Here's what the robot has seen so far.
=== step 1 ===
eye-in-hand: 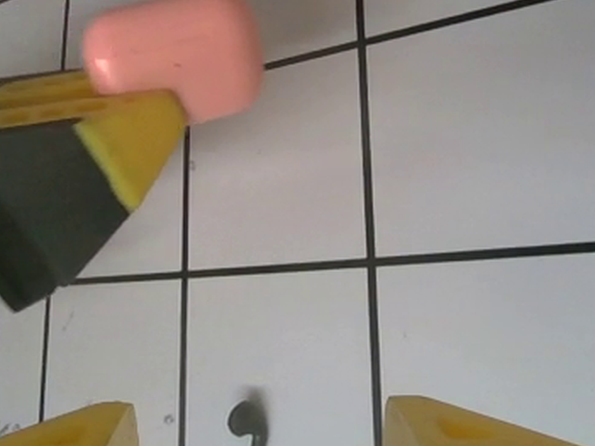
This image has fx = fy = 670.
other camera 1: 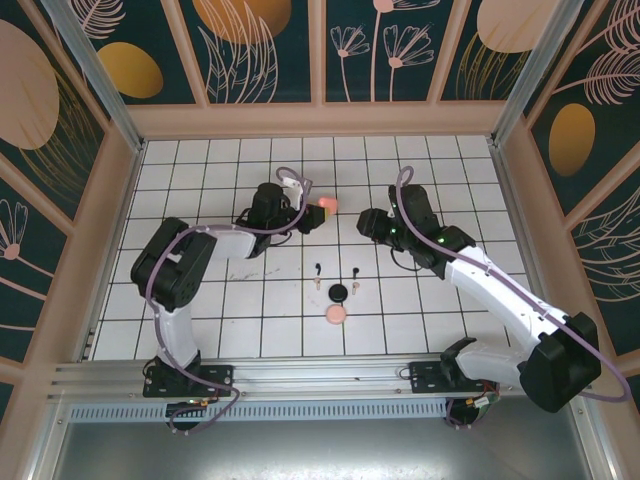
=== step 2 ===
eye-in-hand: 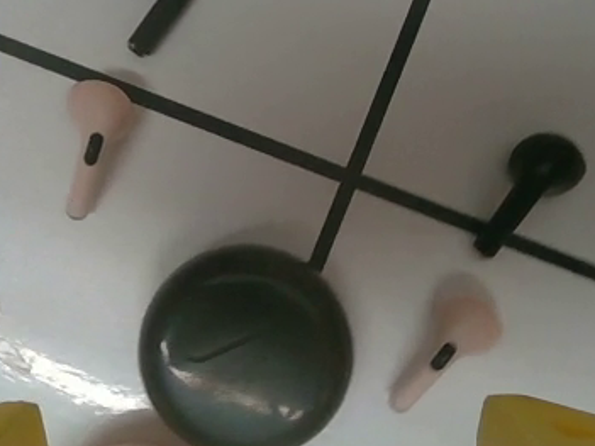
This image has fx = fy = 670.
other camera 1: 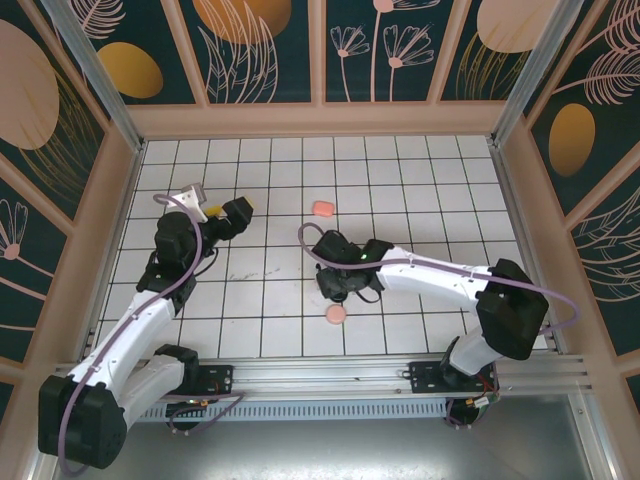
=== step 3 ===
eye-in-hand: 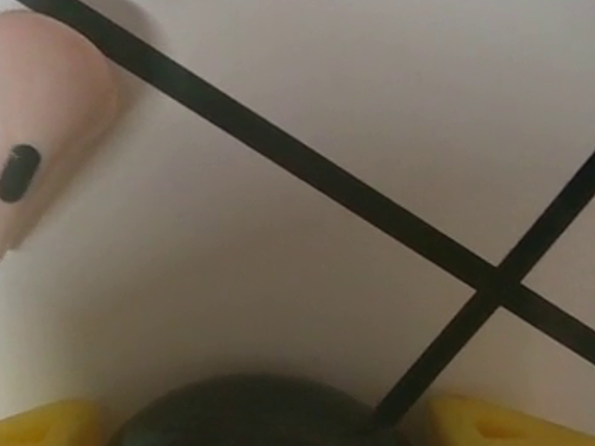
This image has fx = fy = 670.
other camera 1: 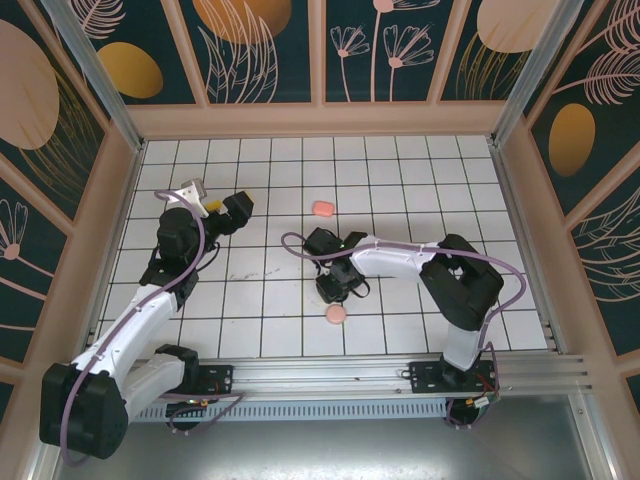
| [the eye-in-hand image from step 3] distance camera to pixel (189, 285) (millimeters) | 88 |
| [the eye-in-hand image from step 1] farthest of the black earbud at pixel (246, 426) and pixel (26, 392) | pixel (26, 392) |
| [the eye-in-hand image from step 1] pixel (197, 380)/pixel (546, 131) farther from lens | pixel (197, 380) |
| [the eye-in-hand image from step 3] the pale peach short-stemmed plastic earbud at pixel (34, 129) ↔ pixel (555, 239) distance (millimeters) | 64 |
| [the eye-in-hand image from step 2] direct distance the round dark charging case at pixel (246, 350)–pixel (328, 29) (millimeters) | 77 |
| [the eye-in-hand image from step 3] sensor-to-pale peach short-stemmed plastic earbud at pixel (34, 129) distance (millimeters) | 68 |
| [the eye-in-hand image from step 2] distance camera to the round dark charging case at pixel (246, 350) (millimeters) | 150 |
